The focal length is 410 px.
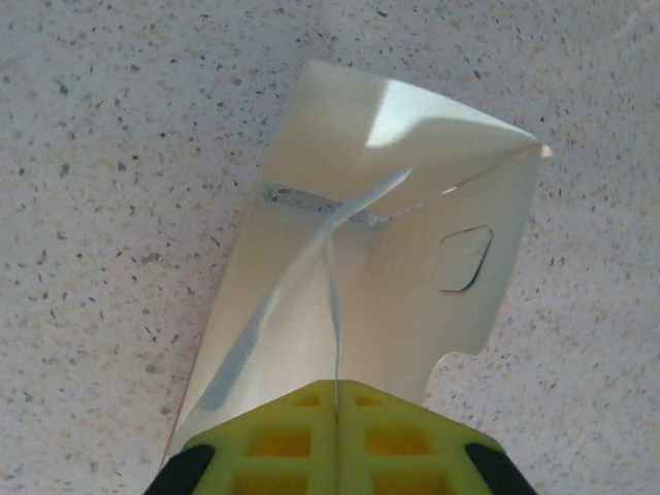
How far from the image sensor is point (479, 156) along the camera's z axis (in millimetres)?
93

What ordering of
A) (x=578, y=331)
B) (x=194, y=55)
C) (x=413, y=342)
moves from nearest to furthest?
(x=413, y=342), (x=194, y=55), (x=578, y=331)

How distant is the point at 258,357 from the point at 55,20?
0.158m

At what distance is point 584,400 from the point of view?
21.3 centimetres

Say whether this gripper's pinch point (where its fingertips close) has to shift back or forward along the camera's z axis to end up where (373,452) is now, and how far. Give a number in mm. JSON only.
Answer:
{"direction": "back", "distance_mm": 23}

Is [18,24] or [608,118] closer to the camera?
[18,24]

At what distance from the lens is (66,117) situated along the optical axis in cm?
15.8

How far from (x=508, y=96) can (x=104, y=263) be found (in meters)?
0.211

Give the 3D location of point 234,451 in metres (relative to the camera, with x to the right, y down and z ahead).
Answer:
(-0.015, 0.031, 0.062)

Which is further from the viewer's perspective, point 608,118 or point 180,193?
point 608,118

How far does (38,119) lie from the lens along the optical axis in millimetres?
155

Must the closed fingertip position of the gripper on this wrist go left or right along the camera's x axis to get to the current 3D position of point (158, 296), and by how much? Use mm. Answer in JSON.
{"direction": "left", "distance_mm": 71}

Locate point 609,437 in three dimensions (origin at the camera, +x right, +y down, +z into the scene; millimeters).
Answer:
(150, 101, 216)

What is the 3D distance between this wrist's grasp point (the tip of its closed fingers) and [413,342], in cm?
3.8

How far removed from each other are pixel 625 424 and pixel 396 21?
0.808 ft

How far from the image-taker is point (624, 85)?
0.235m

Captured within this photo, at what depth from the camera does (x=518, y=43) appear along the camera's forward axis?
217 mm

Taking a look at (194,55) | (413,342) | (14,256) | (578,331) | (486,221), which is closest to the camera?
(486,221)

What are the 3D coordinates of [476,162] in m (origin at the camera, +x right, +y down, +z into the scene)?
(0.035, -0.021, 0.097)

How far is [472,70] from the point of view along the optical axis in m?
0.208

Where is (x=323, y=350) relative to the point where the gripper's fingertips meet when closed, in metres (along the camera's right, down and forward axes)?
(-0.005, 0.008, 0.081)

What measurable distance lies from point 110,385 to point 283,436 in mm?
116

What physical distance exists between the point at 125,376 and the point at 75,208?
69mm

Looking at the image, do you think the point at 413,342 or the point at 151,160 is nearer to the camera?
the point at 413,342

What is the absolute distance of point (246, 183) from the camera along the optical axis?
0.174m

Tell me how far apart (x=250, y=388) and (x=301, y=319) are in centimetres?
3.5

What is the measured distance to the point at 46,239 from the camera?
0.503 ft
